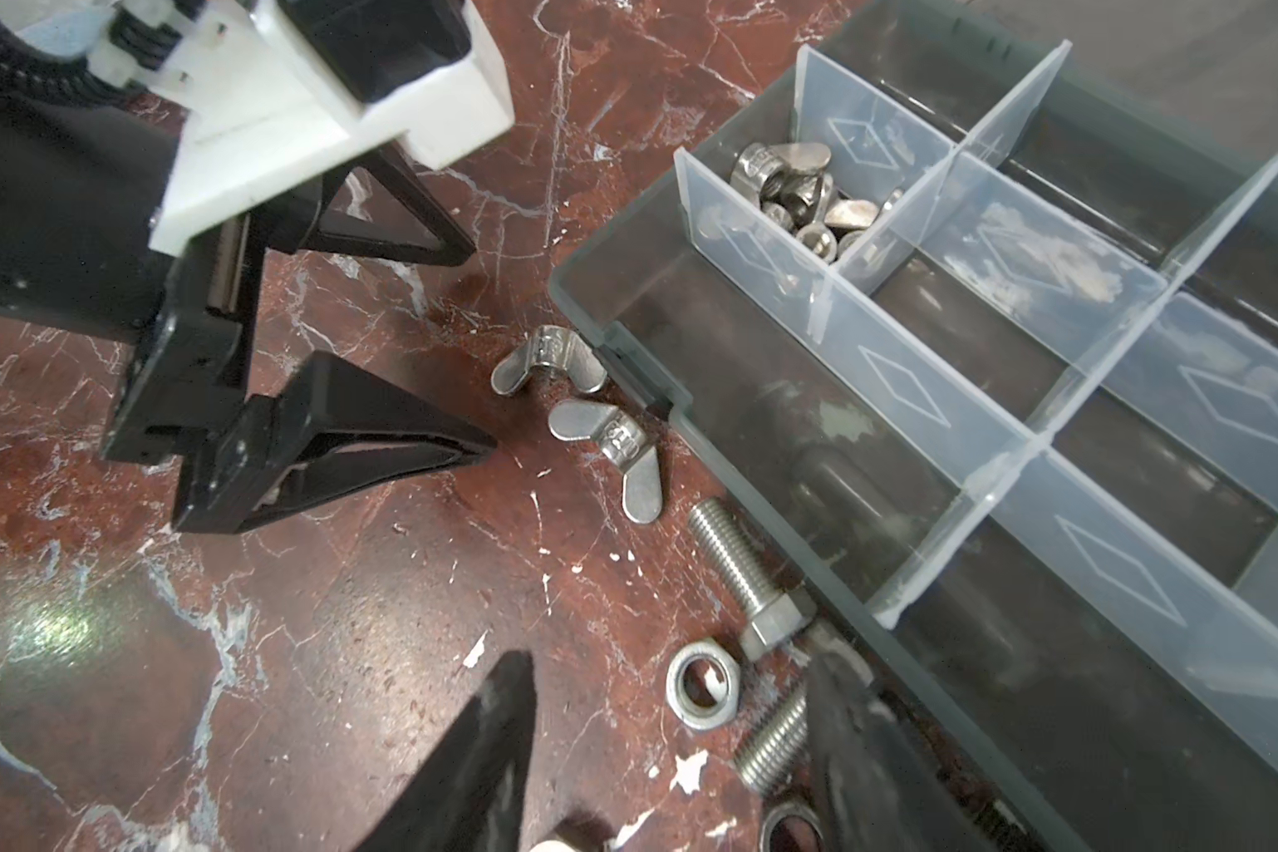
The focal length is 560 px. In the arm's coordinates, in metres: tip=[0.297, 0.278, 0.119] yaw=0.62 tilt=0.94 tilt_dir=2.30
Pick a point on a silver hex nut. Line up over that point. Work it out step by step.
Silver hex nut: at (702, 683)
Where the gripper would land: (702, 668)
Offset right in the picture ≈ 0.000 m
Offset up in the picture ≈ -0.005 m
Picture right, in the arm's axes = (cos(yaw), sin(yaw)) = (cos(0.62), sin(0.62)) = (0.814, 0.581)
Picture up, in the arm's axes = (-sin(yaw), cos(yaw)) = (-0.581, 0.814)
Move = offset right × picture right + offset up × picture up = 0.000 × (0.814, 0.581) + (-0.005) × (-0.581, 0.814) = (0.003, -0.004) m
Target = tip + move = (0.297, 0.278) + (0.003, -0.004) = (0.300, 0.274) m
Length of the move = √(0.003² + (-0.004)²) = 0.005 m
Already lined up (within 0.02 m)? 0.005 < 0.02, so yes
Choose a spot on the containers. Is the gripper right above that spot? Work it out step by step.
Containers: at (1001, 338)
Where the gripper would land: (702, 668)
Offset right in the picture ≈ 0.122 m
Offset up in the picture ≈ 0.108 m
Picture right, in the arm's axes = (cos(yaw), sin(yaw)) = (cos(0.62), sin(0.62)) = (0.814, 0.581)
Picture up, in the arm's axes = (-sin(yaw), cos(yaw)) = (-0.581, 0.814)
Move = offset right × picture right + offset up × picture up = 0.122 × (0.814, 0.581) + 0.108 × (-0.581, 0.814) = (0.037, 0.159) m
Target = tip + move = (0.297, 0.278) + (0.037, 0.159) = (0.334, 0.437) m
Length of the move = √(0.037² + 0.159²) = 0.163 m
Lined up (within 0.02 m)? 0.163 ≥ 0.02, so no
